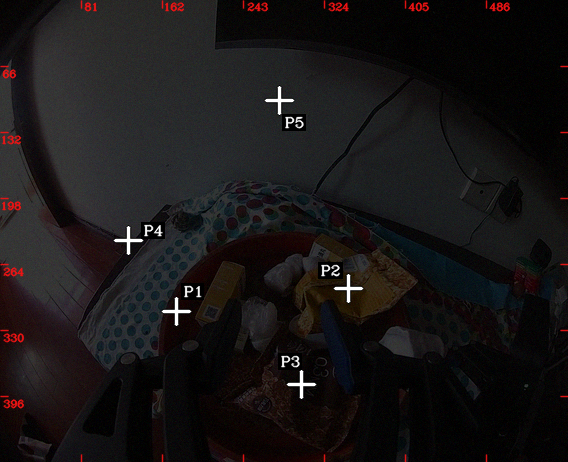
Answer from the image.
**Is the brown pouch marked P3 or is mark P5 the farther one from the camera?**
Mark P5

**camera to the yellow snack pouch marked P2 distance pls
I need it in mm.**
Roughly 229 millimetres

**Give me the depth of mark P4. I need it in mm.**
Roughly 958 millimetres

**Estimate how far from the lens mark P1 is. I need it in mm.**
Roughly 246 millimetres

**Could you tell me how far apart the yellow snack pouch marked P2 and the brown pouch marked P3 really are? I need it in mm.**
Roughly 115 millimetres

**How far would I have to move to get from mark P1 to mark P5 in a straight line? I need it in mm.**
Roughly 392 millimetres

